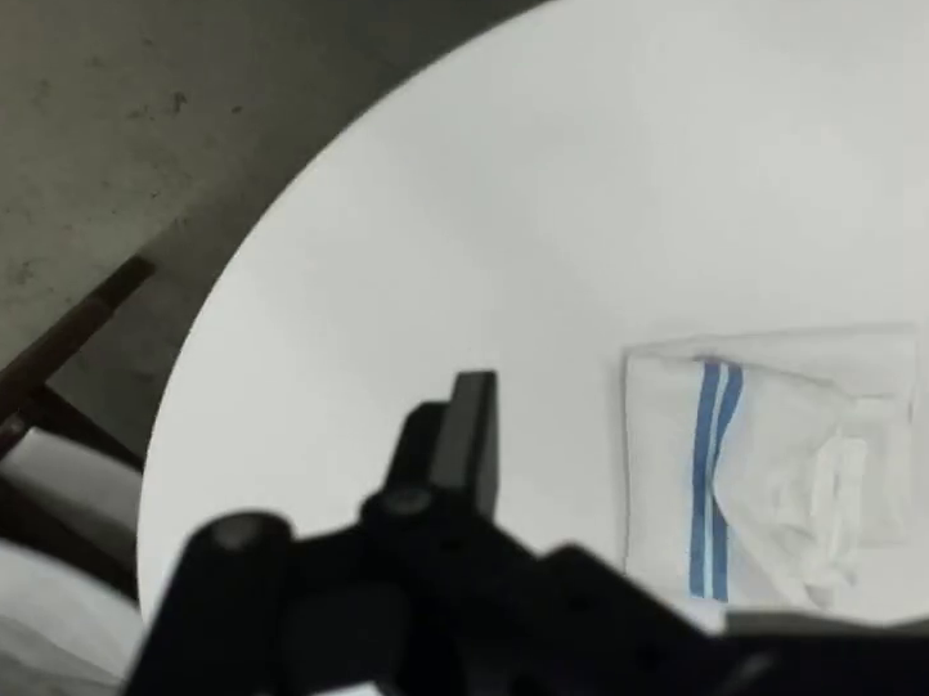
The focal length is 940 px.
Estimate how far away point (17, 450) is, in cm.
95.2
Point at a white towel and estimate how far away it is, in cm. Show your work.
Pixel: (664, 454)
Edges: (625, 477), (909, 477)
Size in the image = 909 - 625 = 284 px
Real size ≈ 18.9 cm
Distance from the camera = focal length · real size / size in the image = 940 · 18.9 / 284 = 62.6 cm
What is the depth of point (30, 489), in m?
0.96
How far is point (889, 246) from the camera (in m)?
0.58
